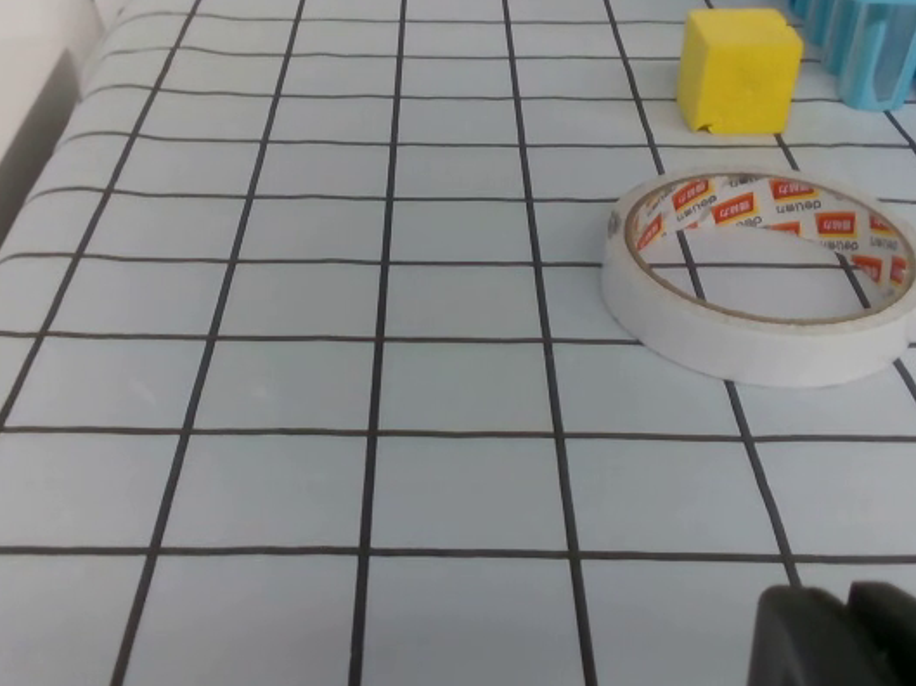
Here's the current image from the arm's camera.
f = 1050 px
- Would a gripper starting at the right edge of the image have more or less risk of hitting the tape roll than one at the left edge?
(a) more
(b) less
- a
- After mirroring the image top-to-bottom, is the tape roll on the right or left side?
(a) left
(b) right
- b
- Suppose the image is mirrored top-to-bottom; is the tape roll then positioned higher in it than the yellow cube at (740,54)?
(a) no
(b) yes
- b
